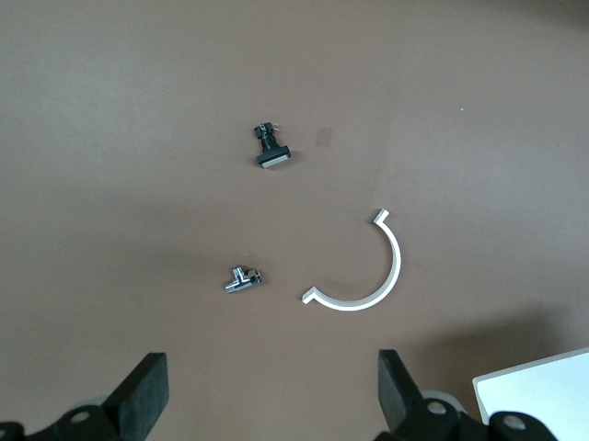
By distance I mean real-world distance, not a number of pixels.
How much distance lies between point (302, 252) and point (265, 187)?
11.8 centimetres

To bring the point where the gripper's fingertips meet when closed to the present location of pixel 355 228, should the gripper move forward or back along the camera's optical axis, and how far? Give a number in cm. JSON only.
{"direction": "forward", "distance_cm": 40.3}

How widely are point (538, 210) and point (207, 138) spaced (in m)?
0.53

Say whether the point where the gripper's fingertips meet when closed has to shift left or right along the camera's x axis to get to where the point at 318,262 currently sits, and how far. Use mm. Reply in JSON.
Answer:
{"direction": "right", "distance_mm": 45}

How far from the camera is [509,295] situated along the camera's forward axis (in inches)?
22.52

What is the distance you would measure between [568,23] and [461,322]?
0.48 metres

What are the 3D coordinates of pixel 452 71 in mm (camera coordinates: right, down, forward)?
(233, -231, 532)

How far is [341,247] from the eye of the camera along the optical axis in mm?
571

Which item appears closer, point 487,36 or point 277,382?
point 487,36

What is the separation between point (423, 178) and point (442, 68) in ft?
0.55

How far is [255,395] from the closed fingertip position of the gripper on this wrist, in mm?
505

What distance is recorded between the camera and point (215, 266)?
582mm

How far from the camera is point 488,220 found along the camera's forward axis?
559 mm

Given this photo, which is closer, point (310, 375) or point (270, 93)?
point (270, 93)

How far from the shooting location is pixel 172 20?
0.54 meters

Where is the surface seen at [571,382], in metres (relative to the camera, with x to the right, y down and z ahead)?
(0.344, 0.198, 0.443)

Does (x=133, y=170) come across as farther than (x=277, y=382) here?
No

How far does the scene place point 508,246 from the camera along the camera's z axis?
1.845ft

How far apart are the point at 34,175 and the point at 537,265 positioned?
0.82 metres

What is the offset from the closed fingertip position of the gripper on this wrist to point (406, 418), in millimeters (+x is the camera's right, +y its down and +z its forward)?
(43, -5, -60)

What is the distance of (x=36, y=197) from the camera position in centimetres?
57.7

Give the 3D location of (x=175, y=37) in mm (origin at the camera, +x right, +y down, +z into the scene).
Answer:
(-186, -286, 539)

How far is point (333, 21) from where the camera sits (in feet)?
1.74

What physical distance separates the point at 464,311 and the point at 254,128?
448 mm

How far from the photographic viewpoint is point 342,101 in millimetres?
543
